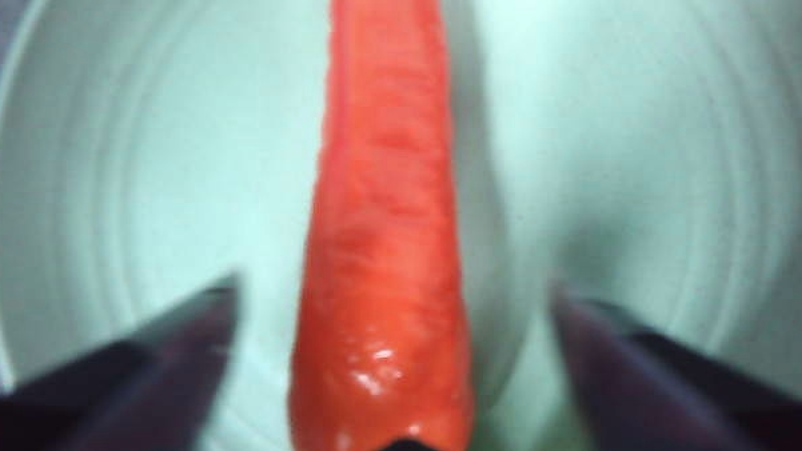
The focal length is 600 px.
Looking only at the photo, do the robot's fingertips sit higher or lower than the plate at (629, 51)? lower
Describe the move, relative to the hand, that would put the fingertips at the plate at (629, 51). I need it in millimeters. right 56 millimetres, up 47 millimetres, forward 29 millimetres
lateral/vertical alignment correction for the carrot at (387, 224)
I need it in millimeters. left 2 millimetres, up 19 millimetres
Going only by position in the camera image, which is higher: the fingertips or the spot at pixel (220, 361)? the fingertips
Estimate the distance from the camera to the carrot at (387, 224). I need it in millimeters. around 119 millimetres
